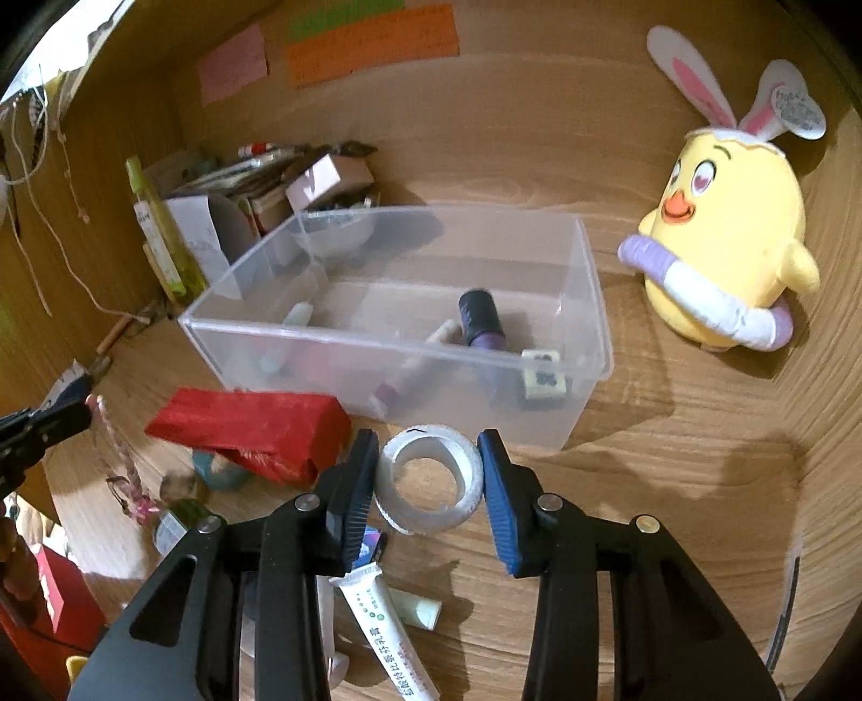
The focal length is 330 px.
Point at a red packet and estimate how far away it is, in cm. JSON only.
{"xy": [285, 437], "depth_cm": 15.8}
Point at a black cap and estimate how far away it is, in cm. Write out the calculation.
Pixel: (477, 305)
Endpoints: (461, 319), (497, 311)
Apparent size = √((497 − 461)² + (319 − 311)²) = 37 px
Real size ≈ 2.5 cm
Depth = focal length × real size ÷ apparent size = 330 × 2.5 ÷ 37 = 22.3 cm
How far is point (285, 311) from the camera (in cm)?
28.1
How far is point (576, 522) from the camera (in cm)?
6.8
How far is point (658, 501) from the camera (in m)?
0.139
